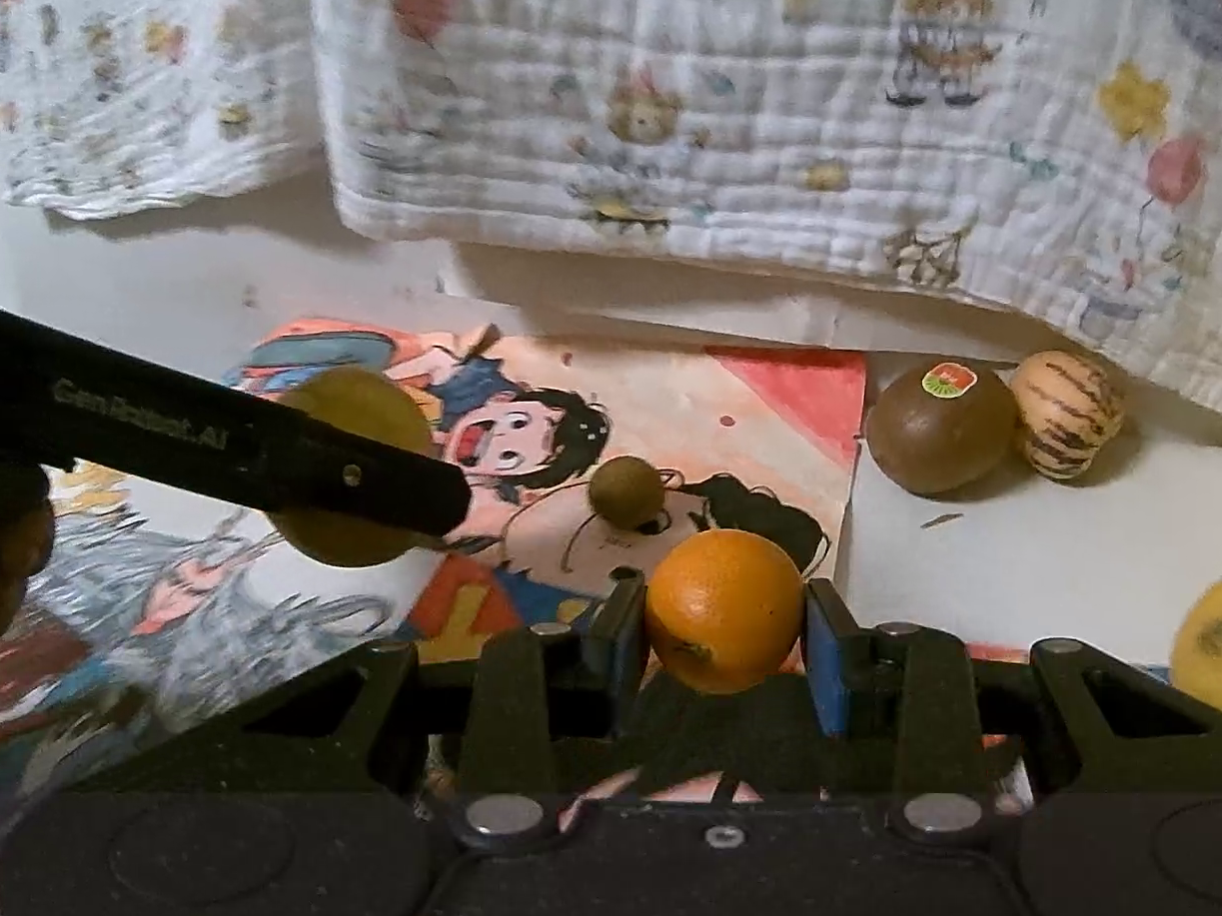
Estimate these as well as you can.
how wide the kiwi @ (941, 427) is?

roughly 61 millimeters

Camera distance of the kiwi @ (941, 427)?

roughly 275 millimeters

